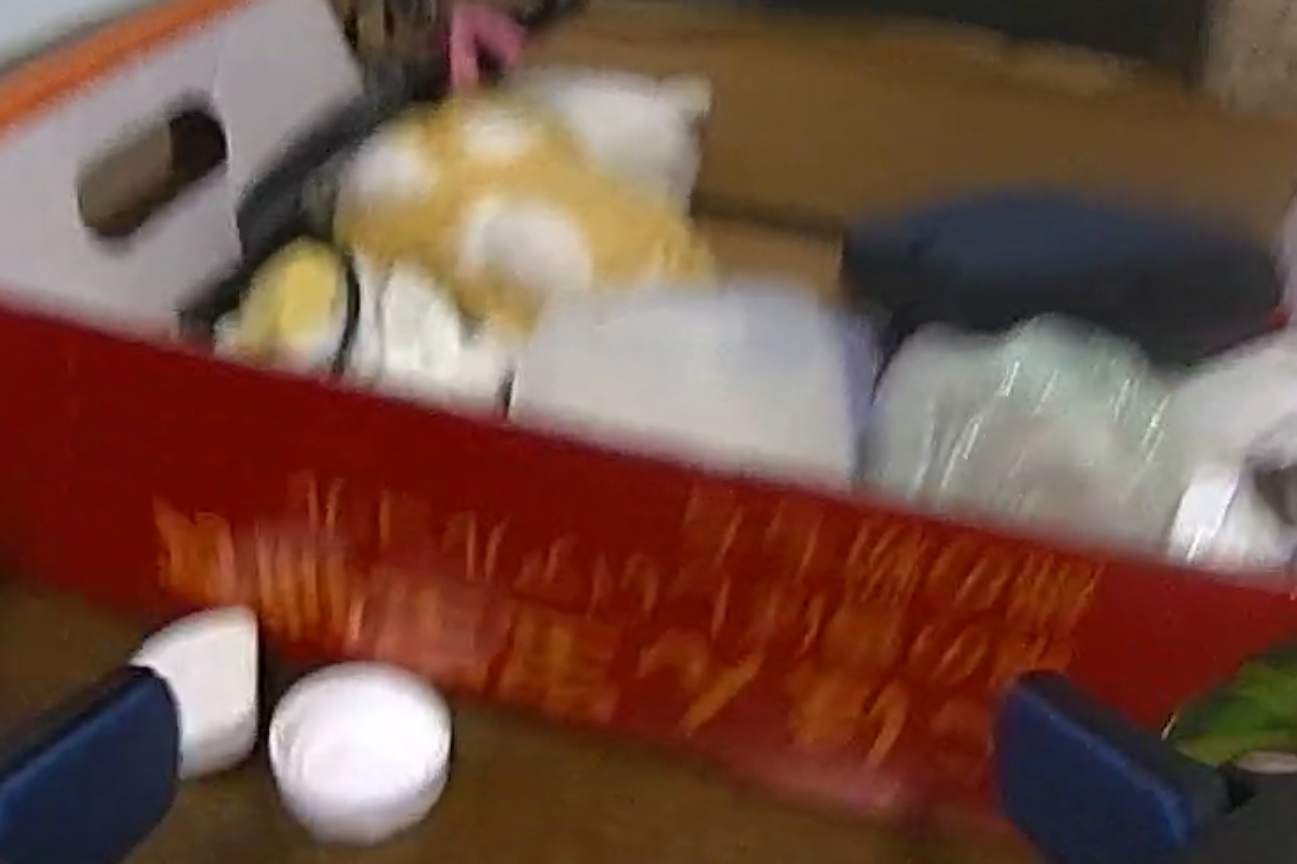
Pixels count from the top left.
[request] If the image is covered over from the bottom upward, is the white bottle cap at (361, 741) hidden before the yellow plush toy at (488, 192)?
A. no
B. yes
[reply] B
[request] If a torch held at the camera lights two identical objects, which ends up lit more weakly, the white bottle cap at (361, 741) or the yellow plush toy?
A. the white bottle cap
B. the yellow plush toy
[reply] B
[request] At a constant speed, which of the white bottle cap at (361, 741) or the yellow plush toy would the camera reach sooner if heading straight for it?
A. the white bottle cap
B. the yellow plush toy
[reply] A
